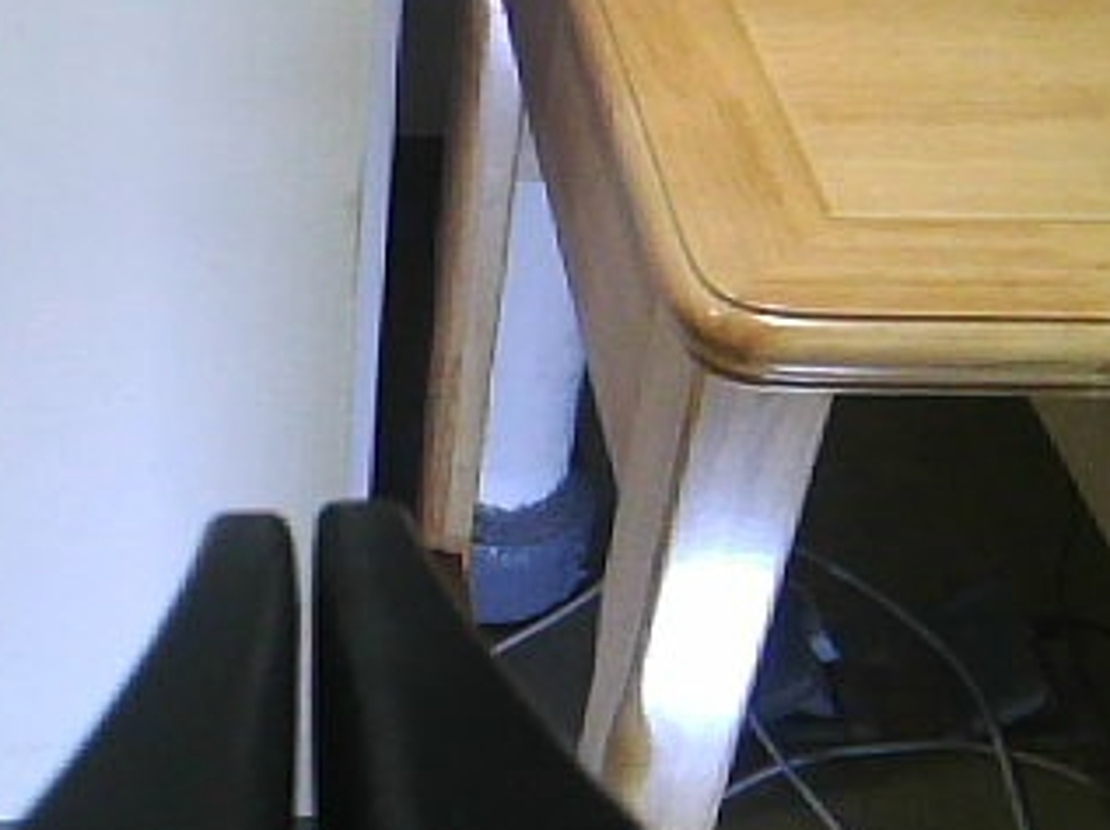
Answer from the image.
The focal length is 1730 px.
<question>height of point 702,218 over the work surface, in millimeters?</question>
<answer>approx. 0 mm</answer>
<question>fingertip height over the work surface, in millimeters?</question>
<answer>approx. 184 mm</answer>
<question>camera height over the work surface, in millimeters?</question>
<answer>approx. 279 mm</answer>
